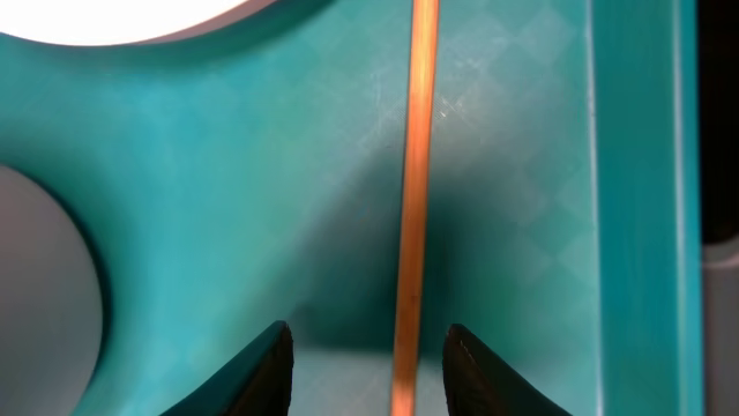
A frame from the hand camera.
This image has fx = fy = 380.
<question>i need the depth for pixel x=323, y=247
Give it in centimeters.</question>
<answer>It's 11.3 centimeters away.</answer>
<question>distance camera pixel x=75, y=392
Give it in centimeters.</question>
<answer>Around 11.1 centimeters.</answer>
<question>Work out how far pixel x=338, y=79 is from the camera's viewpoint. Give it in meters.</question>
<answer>Looks like 0.110 meters.</answer>
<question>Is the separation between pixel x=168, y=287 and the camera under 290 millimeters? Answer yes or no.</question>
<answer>yes</answer>
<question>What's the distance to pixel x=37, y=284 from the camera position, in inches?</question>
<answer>Maybe 3.8 inches.</answer>
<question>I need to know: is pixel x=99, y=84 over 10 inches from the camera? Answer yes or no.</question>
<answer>no</answer>
